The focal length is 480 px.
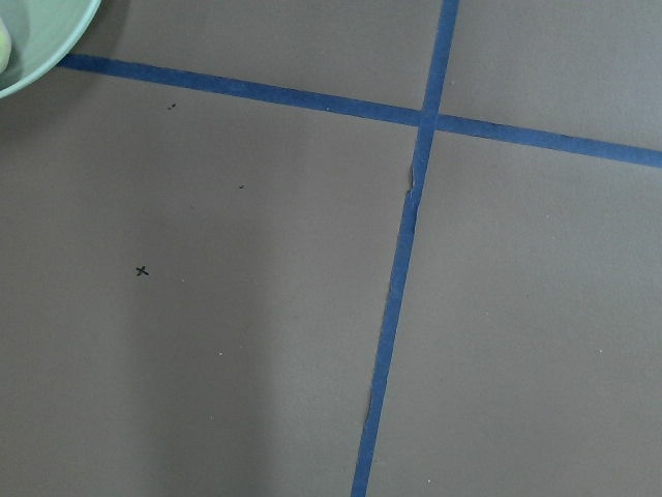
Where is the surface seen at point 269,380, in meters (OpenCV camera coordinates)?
(-0.042, 0.090, 0.322)

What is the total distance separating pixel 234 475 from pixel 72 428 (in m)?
0.11

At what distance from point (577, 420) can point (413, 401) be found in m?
0.12

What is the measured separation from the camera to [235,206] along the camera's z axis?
0.31 metres

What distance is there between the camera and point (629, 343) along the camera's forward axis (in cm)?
32.1

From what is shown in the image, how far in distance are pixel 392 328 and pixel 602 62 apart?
8.42 inches

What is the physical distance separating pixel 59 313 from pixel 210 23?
210 mm

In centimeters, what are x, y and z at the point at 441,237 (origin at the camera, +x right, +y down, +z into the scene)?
(7.1, -0.6, 31.1)

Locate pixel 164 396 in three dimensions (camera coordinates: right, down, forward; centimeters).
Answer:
(-11.3, 10.0, 32.2)

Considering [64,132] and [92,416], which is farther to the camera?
[92,416]

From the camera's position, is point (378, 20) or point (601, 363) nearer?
point (378, 20)

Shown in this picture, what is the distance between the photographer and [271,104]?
0.30m

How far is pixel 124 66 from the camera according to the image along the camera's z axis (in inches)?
11.62

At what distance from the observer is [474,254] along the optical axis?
1.025 ft

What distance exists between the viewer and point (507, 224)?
31.0 centimetres

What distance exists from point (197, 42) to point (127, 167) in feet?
0.29

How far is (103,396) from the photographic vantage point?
32.1 centimetres

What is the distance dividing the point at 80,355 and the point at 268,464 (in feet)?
0.48

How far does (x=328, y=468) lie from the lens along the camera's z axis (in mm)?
330

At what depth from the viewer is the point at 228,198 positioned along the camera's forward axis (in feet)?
1.00
